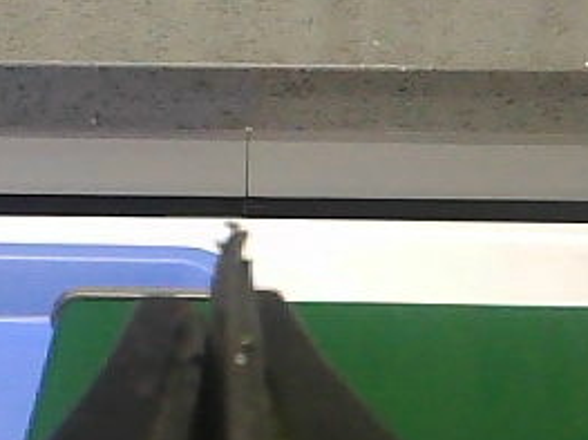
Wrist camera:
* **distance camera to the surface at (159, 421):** 9 centimetres
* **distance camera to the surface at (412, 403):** 40 centimetres
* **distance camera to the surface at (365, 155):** 61 centimetres
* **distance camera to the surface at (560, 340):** 43 centimetres
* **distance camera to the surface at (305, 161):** 61 centimetres
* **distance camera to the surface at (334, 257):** 59 centimetres
